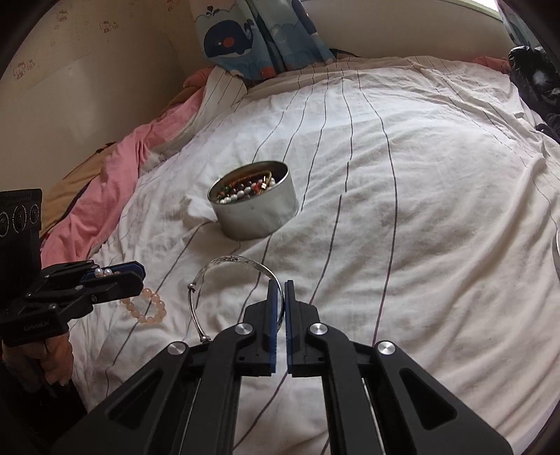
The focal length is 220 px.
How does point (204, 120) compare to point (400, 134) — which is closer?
point (400, 134)

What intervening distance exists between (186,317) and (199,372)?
13.9 centimetres

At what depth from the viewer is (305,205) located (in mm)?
232

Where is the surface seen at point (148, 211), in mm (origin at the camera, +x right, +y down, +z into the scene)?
(-233, -41, 326)

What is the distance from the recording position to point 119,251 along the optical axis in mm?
312

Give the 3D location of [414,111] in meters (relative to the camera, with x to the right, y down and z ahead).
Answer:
(0.270, -0.251, 0.321)

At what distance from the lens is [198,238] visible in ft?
0.75

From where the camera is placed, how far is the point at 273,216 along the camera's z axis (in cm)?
21.8

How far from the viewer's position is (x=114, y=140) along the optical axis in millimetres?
661

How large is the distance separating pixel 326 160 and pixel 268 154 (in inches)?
4.45

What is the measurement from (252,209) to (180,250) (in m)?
0.10

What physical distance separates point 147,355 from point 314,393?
150 mm

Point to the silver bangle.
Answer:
(224, 279)

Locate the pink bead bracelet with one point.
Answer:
(149, 307)

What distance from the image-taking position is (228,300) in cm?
18.0

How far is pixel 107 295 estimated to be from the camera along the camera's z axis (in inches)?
4.07

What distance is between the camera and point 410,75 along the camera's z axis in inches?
17.76

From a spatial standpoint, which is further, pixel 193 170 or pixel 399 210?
pixel 193 170
